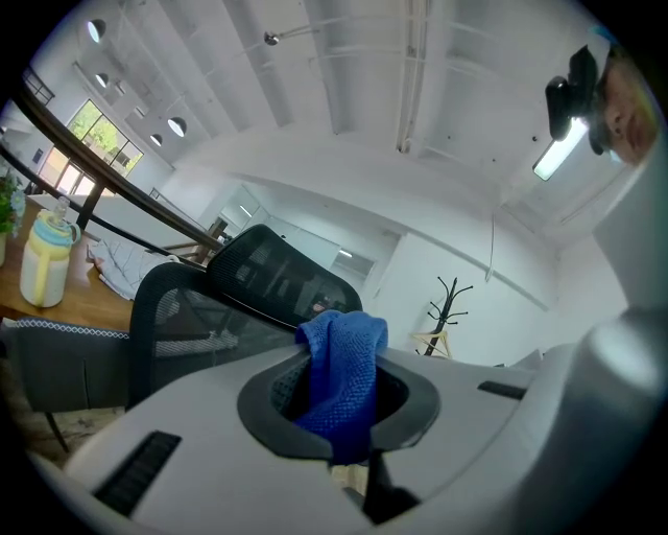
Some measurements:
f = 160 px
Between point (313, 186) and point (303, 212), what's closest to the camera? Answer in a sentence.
Pretty sure it's point (313, 186).
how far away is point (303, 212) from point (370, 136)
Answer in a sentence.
It comes to 2.54 m.
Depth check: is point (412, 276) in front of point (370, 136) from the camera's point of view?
Yes.
